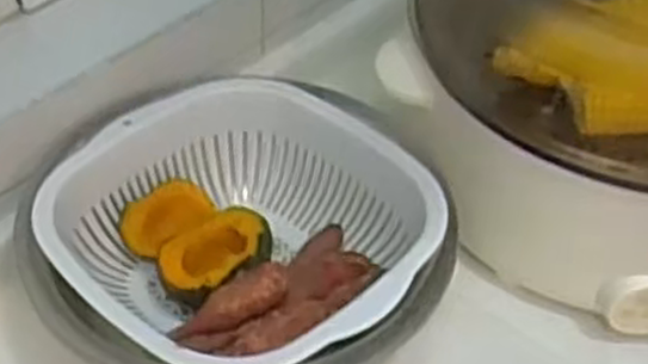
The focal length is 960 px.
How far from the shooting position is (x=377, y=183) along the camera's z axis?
71.2cm

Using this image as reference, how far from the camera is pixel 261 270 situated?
2.114ft

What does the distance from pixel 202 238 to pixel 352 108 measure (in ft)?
0.506

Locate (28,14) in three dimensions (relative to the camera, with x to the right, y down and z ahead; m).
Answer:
(-0.234, -0.132, 0.744)

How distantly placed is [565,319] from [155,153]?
1.068 ft

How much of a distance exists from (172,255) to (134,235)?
5.2cm

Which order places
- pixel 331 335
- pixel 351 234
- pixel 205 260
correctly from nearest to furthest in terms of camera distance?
pixel 331 335 → pixel 205 260 → pixel 351 234

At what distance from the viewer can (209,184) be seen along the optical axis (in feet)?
2.390

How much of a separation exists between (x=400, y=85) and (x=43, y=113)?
26.6 cm

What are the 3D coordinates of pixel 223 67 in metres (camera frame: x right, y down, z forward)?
(-0.086, -0.098, 0.819)

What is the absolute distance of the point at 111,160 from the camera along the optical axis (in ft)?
2.320

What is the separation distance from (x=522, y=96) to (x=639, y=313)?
0.172 metres

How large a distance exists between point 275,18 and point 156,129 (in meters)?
0.183

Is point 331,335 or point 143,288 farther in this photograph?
point 143,288

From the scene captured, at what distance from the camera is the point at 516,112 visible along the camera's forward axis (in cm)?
68.4

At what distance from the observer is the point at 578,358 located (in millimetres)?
691

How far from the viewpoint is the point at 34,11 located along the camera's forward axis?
2.453ft

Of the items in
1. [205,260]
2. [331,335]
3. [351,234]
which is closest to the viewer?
[331,335]

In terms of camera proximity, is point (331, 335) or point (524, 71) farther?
point (524, 71)

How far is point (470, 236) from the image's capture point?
30.27 inches

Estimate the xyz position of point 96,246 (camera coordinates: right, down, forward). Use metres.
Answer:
(-0.169, 0.048, 0.693)

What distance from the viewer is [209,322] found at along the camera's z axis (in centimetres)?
62.2
